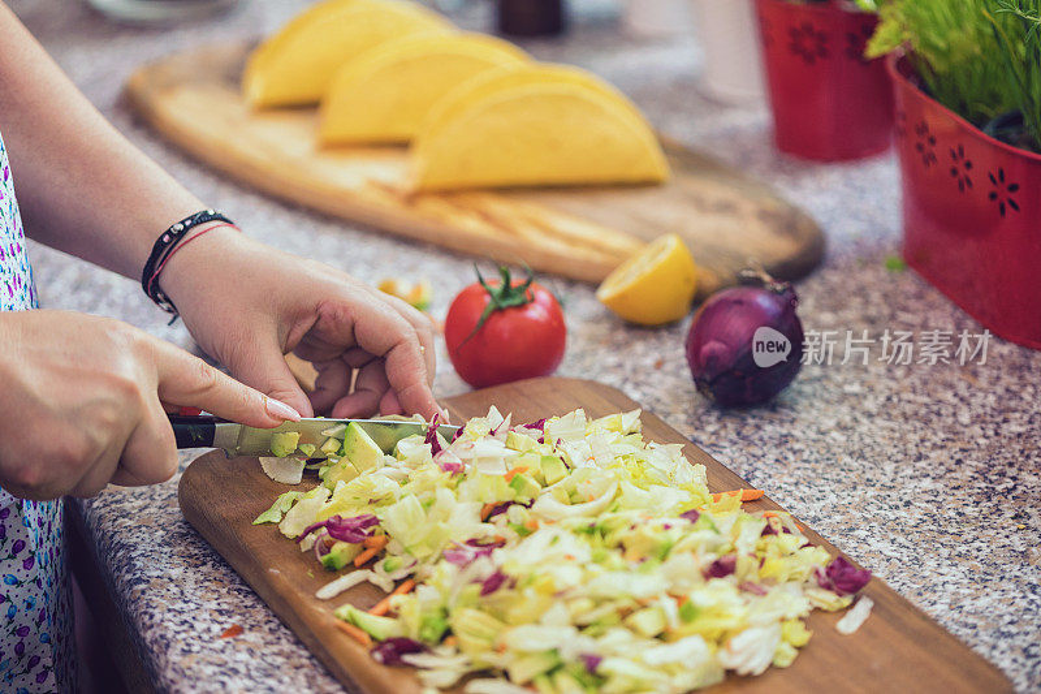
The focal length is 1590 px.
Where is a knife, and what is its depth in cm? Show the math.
Position in the image: (306, 429)
Endpoints: (173, 434), (457, 429)
Span in pixels = √((457 - 173)² + (434 - 429)²) = 284 px
Physical span ≈ 14.1 cm
Distance = focal length × physical span / span in pixels = 1590 × 14.1 / 284 = 78.9 cm
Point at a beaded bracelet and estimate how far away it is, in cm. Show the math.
Position in the image: (168, 250)
Endpoints: (147, 294), (203, 210)
Span in pixels = √((203 - 147)² + (294 - 210)²) = 101 px
Physical span ≈ 5.4 cm
Distance = focal length × physical span / span in pixels = 1590 × 5.4 / 101 = 85.0 cm
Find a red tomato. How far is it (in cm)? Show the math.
Position in the image: (504, 331)
Endpoints: (445, 340), (562, 323)
Span in pixels = √((562 - 445)² + (340 - 323)²) = 118 px
Physical span ≈ 6.7 cm
Distance = focal length × physical span / span in pixels = 1590 × 6.7 / 118 = 90.3 cm
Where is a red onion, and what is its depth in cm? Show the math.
Position in the image: (746, 343)
Endpoints: (713, 400), (780, 283)
Span in pixels = √((780 - 713)² + (400 - 283)²) = 135 px
Physical span ≈ 7.3 cm
Distance = focal length × physical span / span in pixels = 1590 × 7.3 / 135 = 86.0 cm
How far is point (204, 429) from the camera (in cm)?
77.1
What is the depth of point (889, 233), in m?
1.090
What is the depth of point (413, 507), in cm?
72.9
